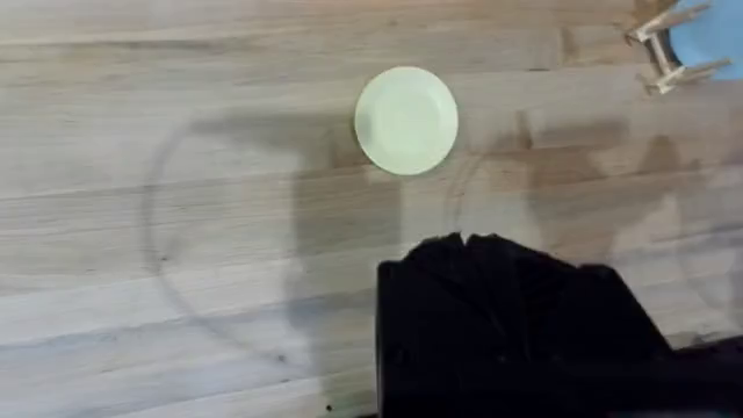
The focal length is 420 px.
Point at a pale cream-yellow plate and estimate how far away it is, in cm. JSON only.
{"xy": [406, 122], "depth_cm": 45.8}
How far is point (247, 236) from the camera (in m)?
0.44
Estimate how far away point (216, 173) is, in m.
0.43
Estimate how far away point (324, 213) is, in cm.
45.5
